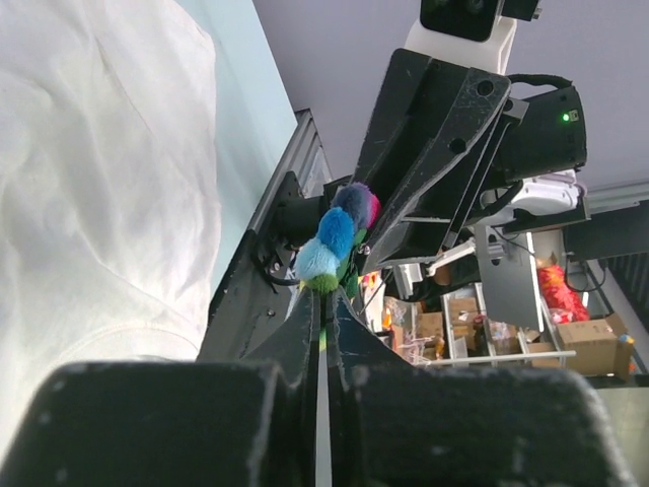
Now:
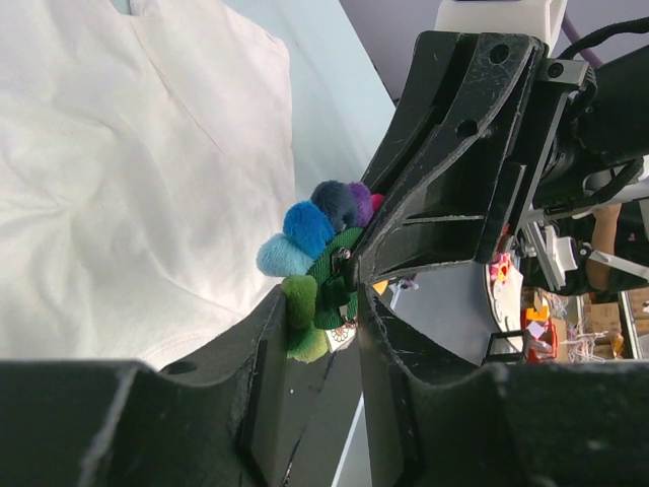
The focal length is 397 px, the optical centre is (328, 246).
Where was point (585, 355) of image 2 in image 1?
[416, 357]
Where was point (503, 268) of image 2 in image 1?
[373, 276]
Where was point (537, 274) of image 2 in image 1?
[391, 284]
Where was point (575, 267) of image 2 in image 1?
[421, 279]
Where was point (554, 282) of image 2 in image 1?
[403, 292]
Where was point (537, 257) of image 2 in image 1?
[393, 269]
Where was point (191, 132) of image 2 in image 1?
[126, 112]
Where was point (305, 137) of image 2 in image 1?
[225, 135]
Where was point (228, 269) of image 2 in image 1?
[157, 259]
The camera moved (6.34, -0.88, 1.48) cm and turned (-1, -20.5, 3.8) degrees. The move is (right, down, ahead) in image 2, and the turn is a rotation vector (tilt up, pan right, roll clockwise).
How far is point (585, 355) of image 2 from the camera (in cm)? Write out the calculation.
Match in image 1: (416, 357)
Lens distortion: small
Corrected for the turn = (416, 357) rotated by (1, 20.5, -3.8) degrees = (594, 355)
Parallax in x = 594 - 585 = 9 px, too small to triangulate
Estimated depth ~ 368.3 cm
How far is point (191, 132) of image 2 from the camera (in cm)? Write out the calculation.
Match in image 1: (126, 112)
Lens distortion: small
Corrected for the turn = (126, 112) rotated by (1, 20.5, -3.8) degrees = (275, 127)
Parallax in x = 275 - 191 = 84 px
Pixels from centre = 275 - 328 = -53 px
Depth = (focal length * move right - pixels from centre * move ahead) / parallax = (397 * 6.34 - (-53) * 1.48) / 84 = (2516.98 - (-78.44)) / 84 = 2595.42 / 84 = 30.9 cm
